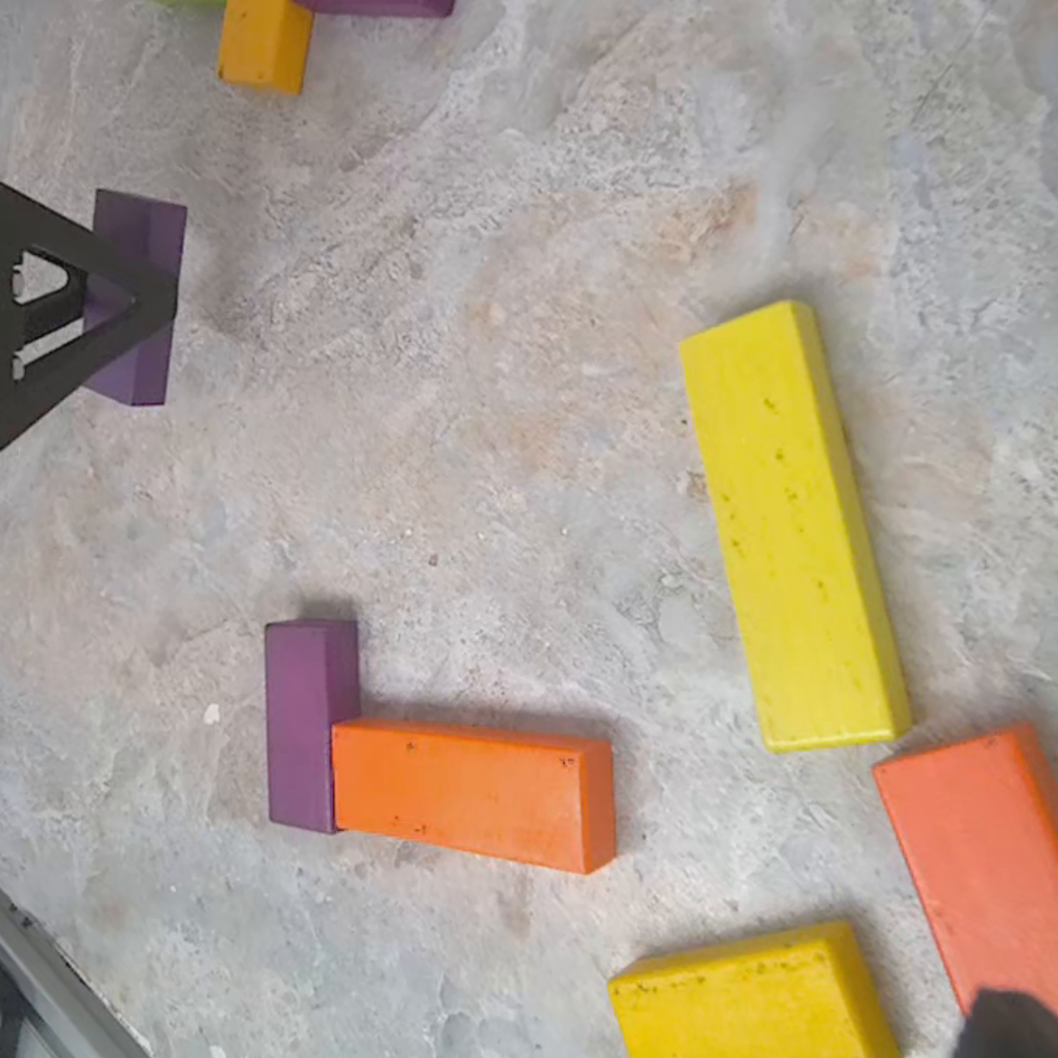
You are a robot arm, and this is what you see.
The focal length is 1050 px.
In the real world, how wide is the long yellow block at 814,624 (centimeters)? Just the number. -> 3.1
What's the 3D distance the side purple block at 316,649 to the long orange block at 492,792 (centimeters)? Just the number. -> 7.5
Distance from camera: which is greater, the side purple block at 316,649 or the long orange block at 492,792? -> side purple block
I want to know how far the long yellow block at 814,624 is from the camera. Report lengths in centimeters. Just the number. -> 22.8
